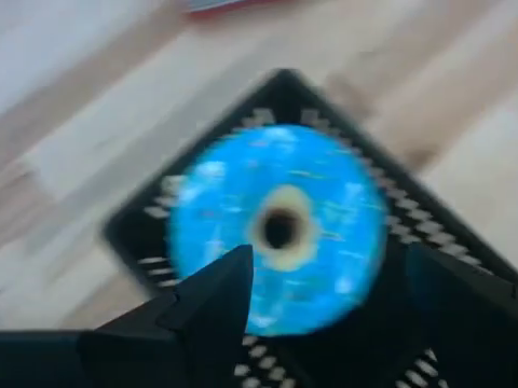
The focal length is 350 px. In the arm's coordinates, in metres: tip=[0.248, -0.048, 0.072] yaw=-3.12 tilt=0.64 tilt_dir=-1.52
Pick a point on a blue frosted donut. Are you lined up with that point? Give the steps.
Blue frosted donut: pixel (277, 225)
Spot straight below the gripper: (330, 265)
Gap right in the picture ≈ -0.020 m
Gap up in the picture ≈ 0.014 m
Picture right, in the arm's axes = (cos(yaw), sin(yaw)) = (cos(-3.12), sin(-3.12)) = (-1.000, -0.022)
Picture up, in the arm's axes = (-sin(yaw), cos(yaw)) = (0.022, -1.000)
Move = gap right × picture right + gap up × picture up = -0.020 × (-1.000, -0.022) + 0.014 × (0.022, -1.000) = (0.020, -0.014) m
New position = tip + move = (0.248, -0.048) + (0.020, -0.014) = (0.268, -0.062) m
Length of the move = √(0.020² + (-0.014)²) = 0.024 m
Lined up (within 0.02 m)? 0.024 ≥ 0.02, so no
